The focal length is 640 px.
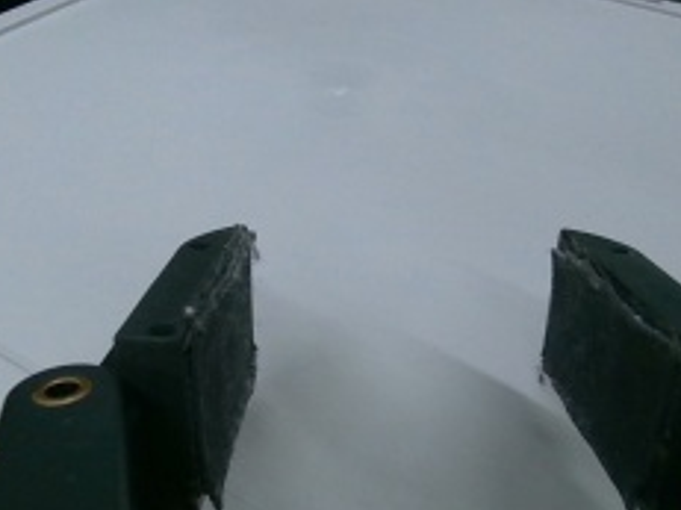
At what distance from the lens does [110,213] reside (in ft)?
0.50

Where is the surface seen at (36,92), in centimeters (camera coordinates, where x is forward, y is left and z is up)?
(18.9, 8.9, 4.8)

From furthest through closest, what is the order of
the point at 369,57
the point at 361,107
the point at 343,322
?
the point at 369,57 > the point at 361,107 > the point at 343,322

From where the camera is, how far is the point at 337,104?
19.2cm

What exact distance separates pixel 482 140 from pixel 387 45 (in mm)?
61

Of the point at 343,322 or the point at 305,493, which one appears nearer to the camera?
the point at 305,493

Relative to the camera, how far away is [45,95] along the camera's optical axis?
18.9 cm

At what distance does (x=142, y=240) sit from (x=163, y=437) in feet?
0.26

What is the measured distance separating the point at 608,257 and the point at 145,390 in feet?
0.21

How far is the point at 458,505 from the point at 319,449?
24 millimetres

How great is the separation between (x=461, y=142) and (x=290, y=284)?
7.2cm

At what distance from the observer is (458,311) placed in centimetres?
13.3

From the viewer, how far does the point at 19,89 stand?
191mm

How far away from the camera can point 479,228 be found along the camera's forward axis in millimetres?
153

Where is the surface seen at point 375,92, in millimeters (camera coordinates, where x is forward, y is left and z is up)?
(197, -11, 50)

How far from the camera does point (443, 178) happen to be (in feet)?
0.55

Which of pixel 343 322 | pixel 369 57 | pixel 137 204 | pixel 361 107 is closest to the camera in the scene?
pixel 343 322

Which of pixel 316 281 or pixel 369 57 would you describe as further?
pixel 369 57

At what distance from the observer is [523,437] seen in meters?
0.10

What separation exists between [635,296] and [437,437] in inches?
1.81

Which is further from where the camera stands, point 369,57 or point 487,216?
point 369,57

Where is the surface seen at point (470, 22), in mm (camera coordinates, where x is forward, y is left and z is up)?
(236, -48, 86)

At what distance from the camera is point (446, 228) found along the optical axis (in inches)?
6.00
